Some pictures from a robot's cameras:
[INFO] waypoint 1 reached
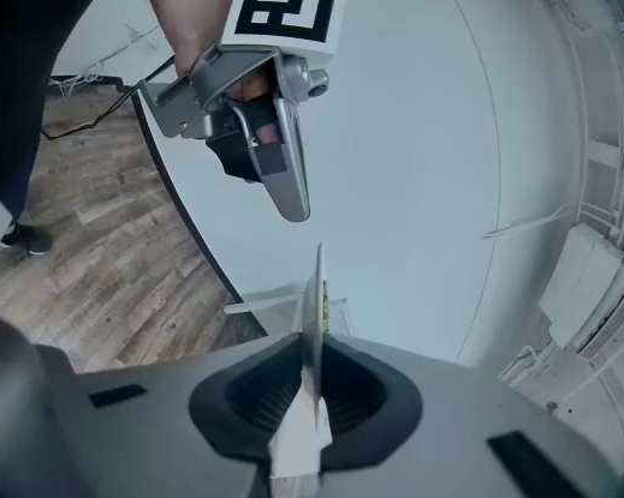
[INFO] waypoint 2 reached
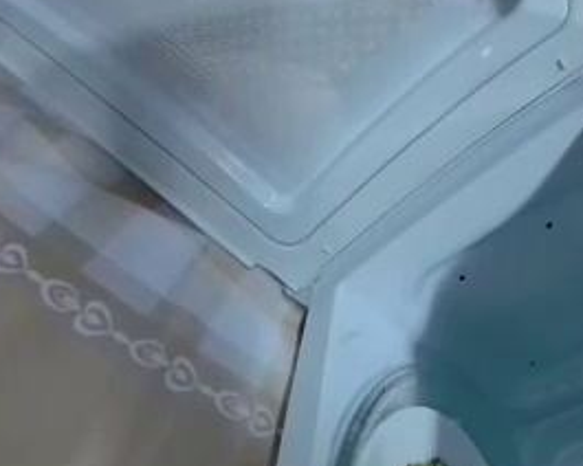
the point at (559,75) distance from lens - 12.6 cm
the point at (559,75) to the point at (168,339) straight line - 22.1 cm
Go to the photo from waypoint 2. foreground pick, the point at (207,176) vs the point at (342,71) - the point at (342,71)
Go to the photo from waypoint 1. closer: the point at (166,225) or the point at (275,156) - the point at (275,156)
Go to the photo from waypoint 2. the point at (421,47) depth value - 15.1 cm
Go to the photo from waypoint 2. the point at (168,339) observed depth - 15.7 cm
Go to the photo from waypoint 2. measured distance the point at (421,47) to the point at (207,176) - 13.0 cm
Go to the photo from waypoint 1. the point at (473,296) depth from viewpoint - 126.3 cm
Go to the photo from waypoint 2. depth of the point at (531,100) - 13.4 cm
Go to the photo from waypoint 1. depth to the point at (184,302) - 103.4 cm
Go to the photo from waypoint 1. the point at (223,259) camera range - 129.7 cm
